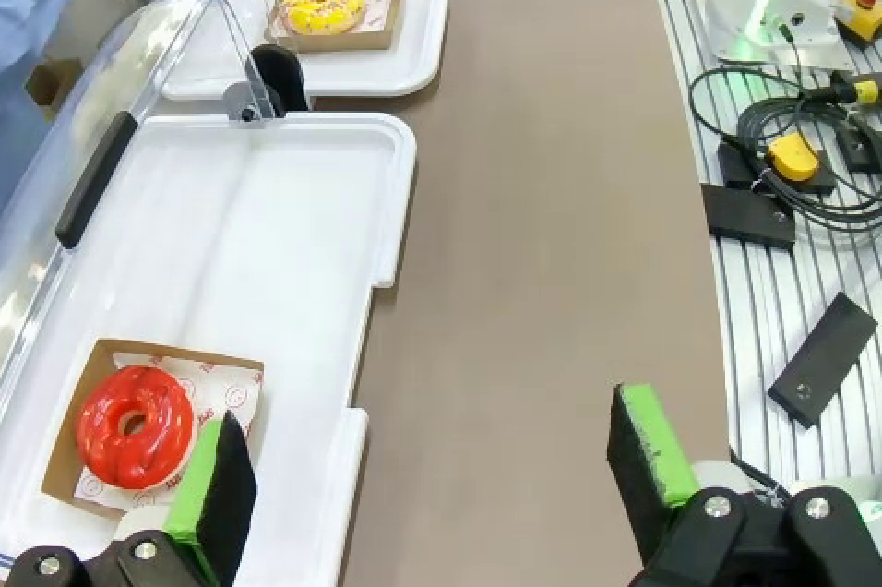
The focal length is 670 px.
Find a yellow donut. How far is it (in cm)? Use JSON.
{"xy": [325, 4], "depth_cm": 71.7}
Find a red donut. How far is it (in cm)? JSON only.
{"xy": [137, 423], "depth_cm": 42.8}
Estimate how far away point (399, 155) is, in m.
0.570
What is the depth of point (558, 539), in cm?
39.2
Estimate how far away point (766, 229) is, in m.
0.691
